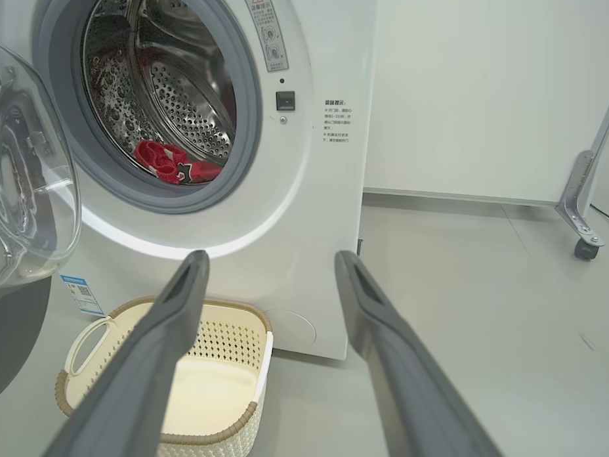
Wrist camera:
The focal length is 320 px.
In this picture, how far from the camera is the surface at 21,307? Tell me briefly.
It's roughly 295 mm from the lens.
please estimate depth for the surface at 604,271
Tell me briefly.
790 mm or so.
Figure out whether the surface at 449,241 or the surface at 195,361 is nearer the camera. Tell me briefly.
Looks like the surface at 195,361.
Straight-line distance, the surface at 21,307 to the surface at 20,344? Tell me briefly.
~38 mm
Which one is closer up, the surface at 20,344 or the surface at 82,48? Tell me briefly.
That's the surface at 20,344.
